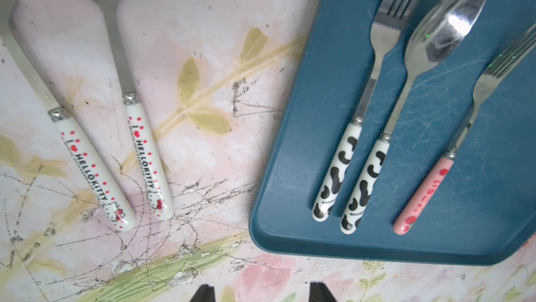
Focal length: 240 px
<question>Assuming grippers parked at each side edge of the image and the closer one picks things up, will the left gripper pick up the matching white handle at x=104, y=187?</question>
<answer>Yes.</answer>
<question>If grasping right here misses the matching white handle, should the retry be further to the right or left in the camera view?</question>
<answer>Left.</answer>
